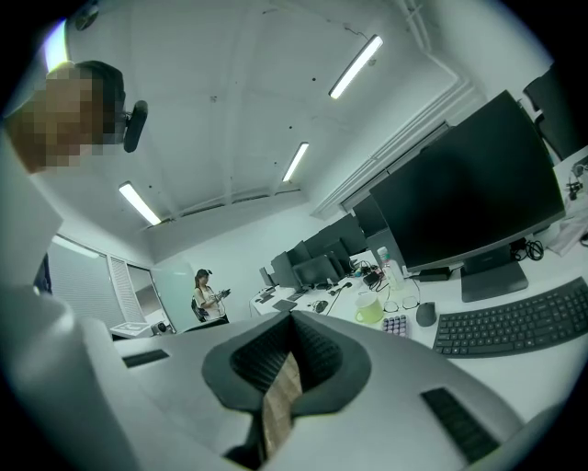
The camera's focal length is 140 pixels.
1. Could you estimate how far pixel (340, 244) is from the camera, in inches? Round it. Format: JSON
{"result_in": 44}
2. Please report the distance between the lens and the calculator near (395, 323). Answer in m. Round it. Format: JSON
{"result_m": 0.33}
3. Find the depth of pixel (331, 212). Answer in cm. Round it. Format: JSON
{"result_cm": 441}
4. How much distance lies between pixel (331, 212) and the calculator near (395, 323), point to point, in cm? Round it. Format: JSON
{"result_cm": 434}
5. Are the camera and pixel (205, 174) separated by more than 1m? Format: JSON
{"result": true}
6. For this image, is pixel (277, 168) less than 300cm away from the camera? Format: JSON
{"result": false}
